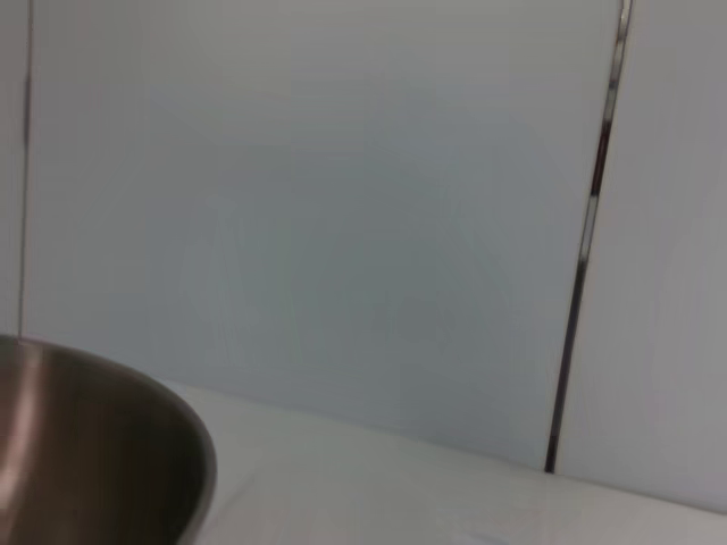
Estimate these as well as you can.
Prompt: depth check: pixel (x=119, y=294) beyond pixel (x=698, y=329)?
Response: yes

Prompt: depth check: pixel (x=145, y=346) beyond pixel (x=573, y=45)?
Response: yes

Prompt: depth check: pixel (x=169, y=265) beyond pixel (x=459, y=174)?
Response: yes

